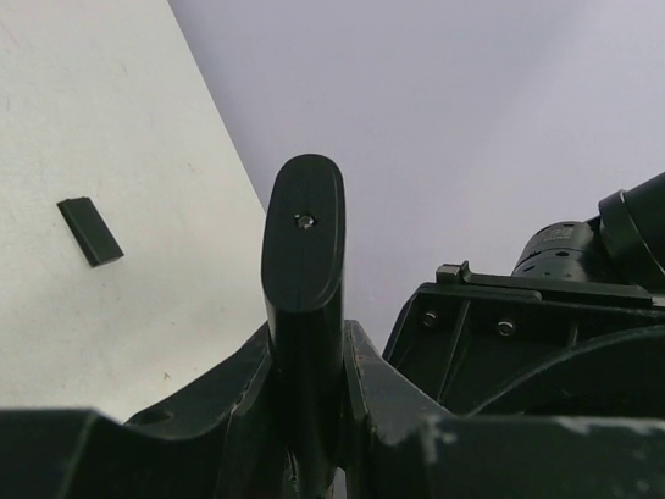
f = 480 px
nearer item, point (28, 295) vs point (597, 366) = Point (597, 366)
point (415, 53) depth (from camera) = 78.1 centimeters
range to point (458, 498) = 3.0 centimeters
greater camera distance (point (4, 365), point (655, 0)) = Point (655, 0)
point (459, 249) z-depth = 81.5 centimeters
